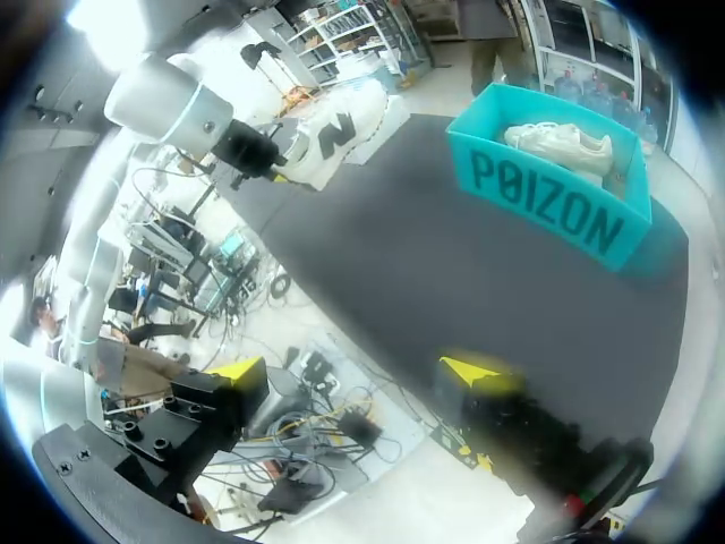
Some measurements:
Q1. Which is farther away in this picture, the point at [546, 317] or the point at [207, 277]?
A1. Farther: the point at [207, 277]

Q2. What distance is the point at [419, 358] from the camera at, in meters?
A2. Maybe 0.38 metres.

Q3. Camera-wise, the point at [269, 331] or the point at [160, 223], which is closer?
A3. The point at [269, 331] is the nearer one.

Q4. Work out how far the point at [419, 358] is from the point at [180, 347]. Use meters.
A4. That's roughly 2.99 metres.

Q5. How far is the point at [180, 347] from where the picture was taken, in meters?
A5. Maybe 2.24 metres.

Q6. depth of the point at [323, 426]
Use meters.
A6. Its depth is about 0.99 metres.

